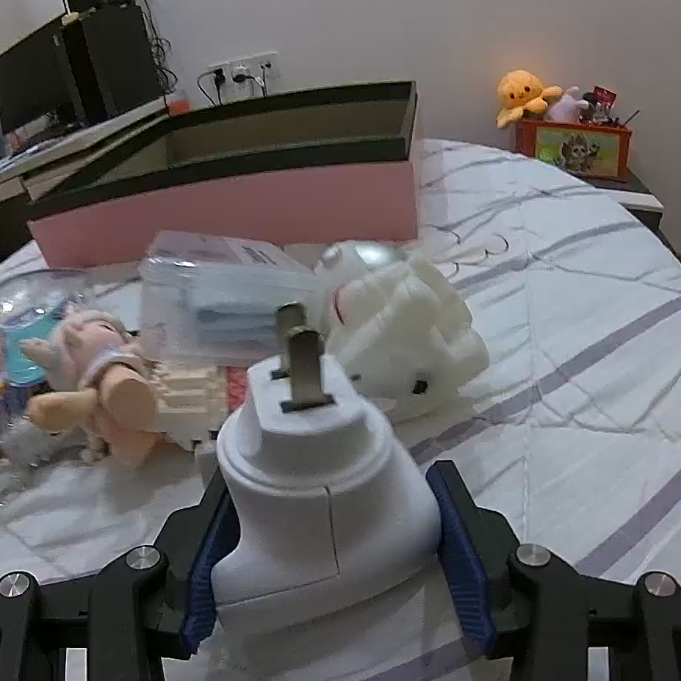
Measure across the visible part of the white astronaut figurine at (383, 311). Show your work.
Actual size ≈ 6.4 cm
Edges: (332, 245), (451, 398)
Size in pixels = √((451 - 332)² + (398 - 245)²) = 194 px
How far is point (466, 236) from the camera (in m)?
0.23
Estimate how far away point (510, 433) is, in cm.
13.0
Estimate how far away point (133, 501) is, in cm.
13.2
